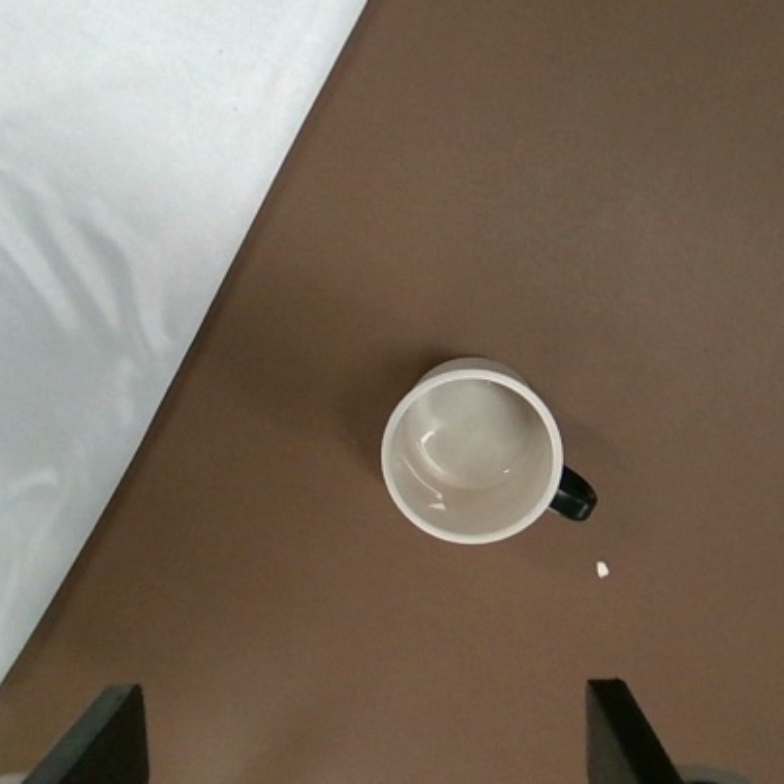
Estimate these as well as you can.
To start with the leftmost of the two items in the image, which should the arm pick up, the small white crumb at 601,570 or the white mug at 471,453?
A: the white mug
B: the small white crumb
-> A
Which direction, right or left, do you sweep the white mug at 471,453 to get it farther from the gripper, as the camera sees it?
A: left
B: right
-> B
